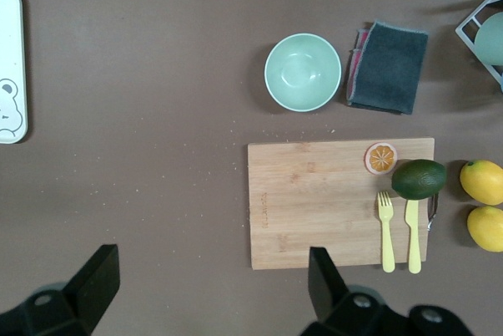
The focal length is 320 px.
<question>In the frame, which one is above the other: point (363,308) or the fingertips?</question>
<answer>In the frame, the fingertips are above point (363,308).</answer>
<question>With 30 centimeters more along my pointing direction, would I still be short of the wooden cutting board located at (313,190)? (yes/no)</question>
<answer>yes</answer>
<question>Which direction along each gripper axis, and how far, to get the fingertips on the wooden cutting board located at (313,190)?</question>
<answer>Shift 14.8 centimeters right, 8.2 centimeters down and 40.1 centimeters forward.</answer>
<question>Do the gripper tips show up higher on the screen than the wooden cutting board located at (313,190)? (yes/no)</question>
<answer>No.</answer>
